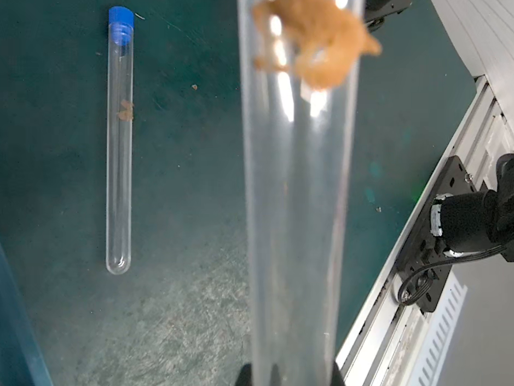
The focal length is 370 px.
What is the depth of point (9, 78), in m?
0.207
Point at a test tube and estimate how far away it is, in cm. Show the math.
Position in the image: (122, 19)
Edges: (118, 273), (121, 6)
Size in the image = sqrt((121 - 118)**2 + (273 - 6)**2) = 267 px
True size ~ 15.9 cm
Distance from the camera = focal length * true size / size in the image = 370 * 15.9 / 267 = 22.0 cm
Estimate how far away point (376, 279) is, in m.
0.362
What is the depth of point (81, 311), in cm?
20.7
